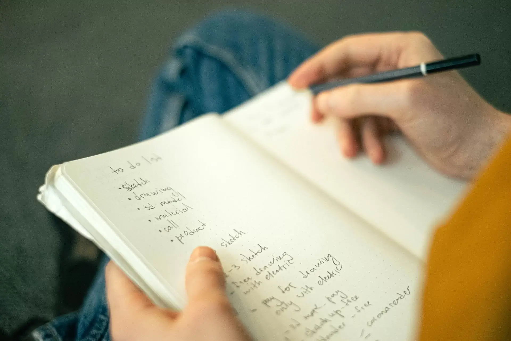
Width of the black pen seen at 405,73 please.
0.006 m.
